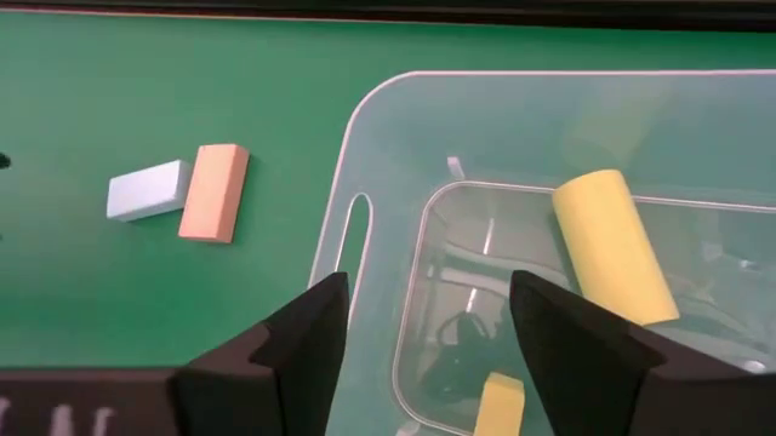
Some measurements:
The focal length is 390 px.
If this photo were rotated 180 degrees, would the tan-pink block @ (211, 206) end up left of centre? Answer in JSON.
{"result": "no"}
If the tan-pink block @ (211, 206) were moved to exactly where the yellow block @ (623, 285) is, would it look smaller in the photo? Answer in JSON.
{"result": "no"}
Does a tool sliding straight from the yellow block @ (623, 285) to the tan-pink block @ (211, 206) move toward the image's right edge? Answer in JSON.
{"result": "no"}
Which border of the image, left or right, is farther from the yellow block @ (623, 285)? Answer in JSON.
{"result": "left"}
